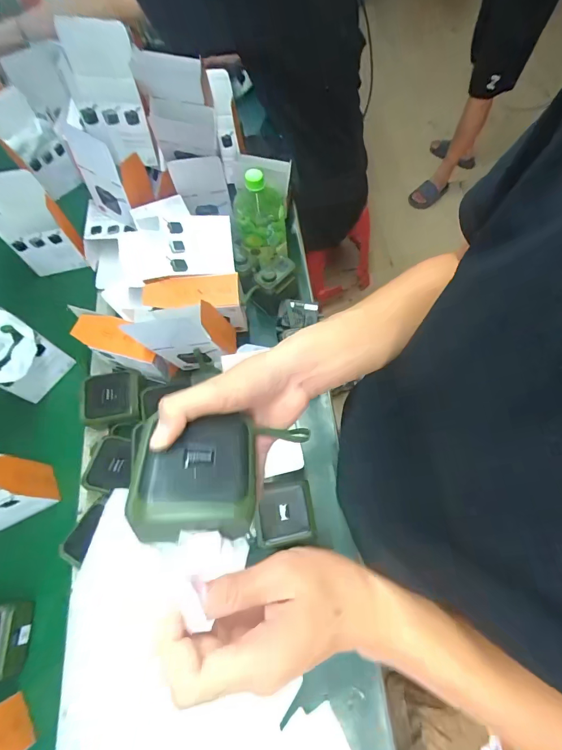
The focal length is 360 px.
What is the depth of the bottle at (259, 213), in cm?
66.3
